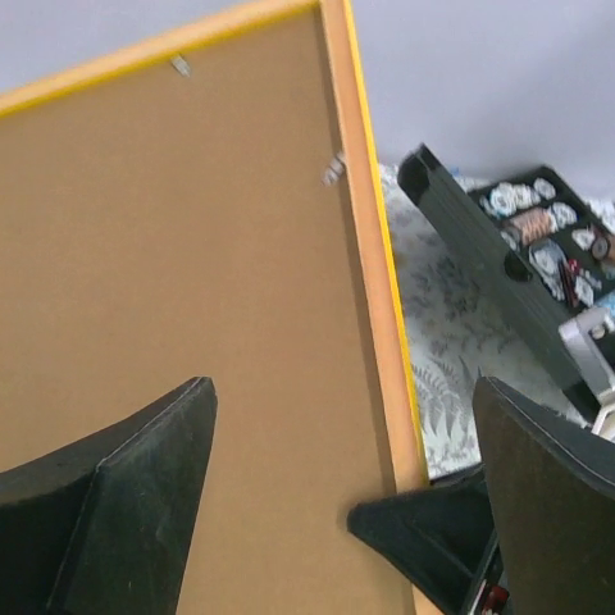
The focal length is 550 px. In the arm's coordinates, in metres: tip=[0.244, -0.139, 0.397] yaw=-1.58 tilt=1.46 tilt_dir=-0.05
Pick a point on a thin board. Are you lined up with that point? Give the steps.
Thin board: pixel (171, 262)
Where the gripper would land, going straight down: (227, 535)
Gap right in the picture: about -0.061 m
Gap up in the picture: about 0.149 m
Picture right, in the arm's axes = (cos(yaw), sin(yaw)) = (cos(-1.58), sin(-1.58)) = (-0.009, -1.000)
Picture up, in the arm's axes = (-sin(yaw), cos(yaw)) = (1.000, -0.009)
Move = gap right * picture right + gap up * picture up = -0.061 * (-0.009, -1.000) + 0.149 * (1.000, -0.009) = (0.150, 0.060) m
Goal = tip + move = (0.244, -0.139) + (0.150, 0.060) = (0.394, -0.079) m
Length of the move = sqrt(0.150^2 + 0.060^2) = 0.162 m
Lined up (within 0.02 m)? 0.162 >= 0.02, so no
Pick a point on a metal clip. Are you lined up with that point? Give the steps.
Metal clip: pixel (336, 167)
Where the gripper would land, going straight down: (227, 535)
Gap right in the picture: about 0.019 m
Gap up in the picture: about 0.180 m
Picture right, in the arm's axes = (cos(yaw), sin(yaw)) = (cos(-1.58), sin(-1.58)) = (-0.009, -1.000)
Picture up, in the arm's axes = (-sin(yaw), cos(yaw)) = (1.000, -0.009)
Move = gap right * picture right + gap up * picture up = 0.019 * (-0.009, -1.000) + 0.180 * (1.000, -0.009) = (0.180, -0.021) m
Goal = tip + move = (0.244, -0.139) + (0.180, -0.021) = (0.424, -0.160) m
Length of the move = sqrt(0.180^2 + (-0.021)^2) = 0.181 m
Lined up (within 0.02 m)? 0.181 >= 0.02, so no
